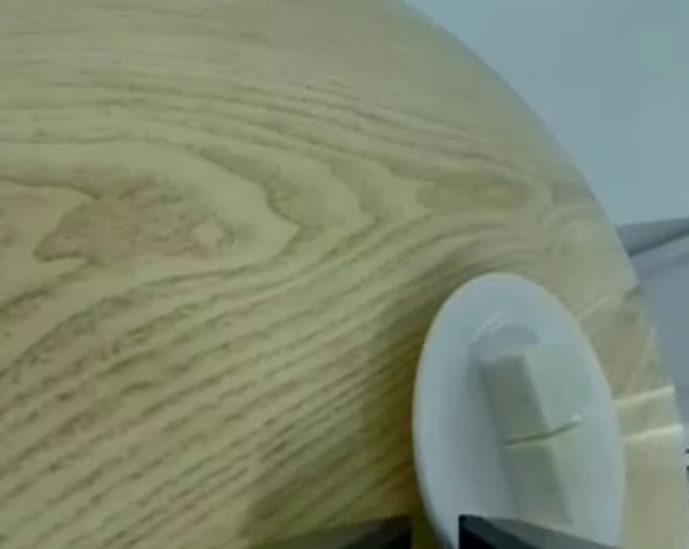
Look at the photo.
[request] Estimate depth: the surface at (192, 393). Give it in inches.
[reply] 3.3 in
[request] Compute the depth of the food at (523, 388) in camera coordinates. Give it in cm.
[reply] 12.1 cm
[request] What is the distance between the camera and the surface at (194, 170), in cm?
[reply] 11.1 cm
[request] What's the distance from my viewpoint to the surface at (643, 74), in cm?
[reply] 46.3 cm
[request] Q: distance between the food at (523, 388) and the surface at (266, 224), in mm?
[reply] 106 mm
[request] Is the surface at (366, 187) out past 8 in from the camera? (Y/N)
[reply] N
